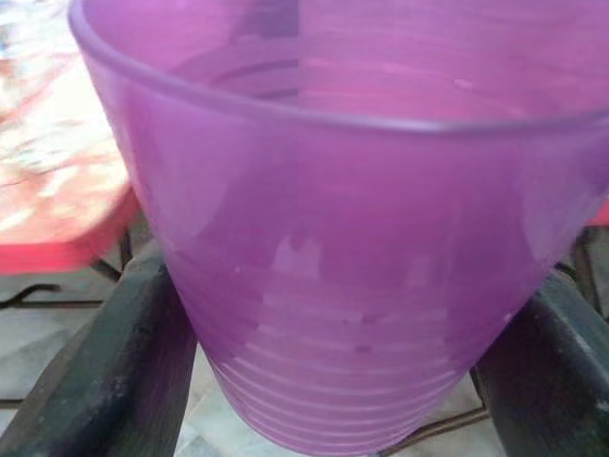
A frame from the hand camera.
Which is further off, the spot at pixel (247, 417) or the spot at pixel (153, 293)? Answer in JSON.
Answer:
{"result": "spot at pixel (247, 417)"}
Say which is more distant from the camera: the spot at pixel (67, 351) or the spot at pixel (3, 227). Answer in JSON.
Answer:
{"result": "spot at pixel (3, 227)"}
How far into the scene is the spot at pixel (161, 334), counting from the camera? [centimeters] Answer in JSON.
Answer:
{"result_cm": 6.4}
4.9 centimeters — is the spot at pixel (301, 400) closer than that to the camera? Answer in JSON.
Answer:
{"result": false}
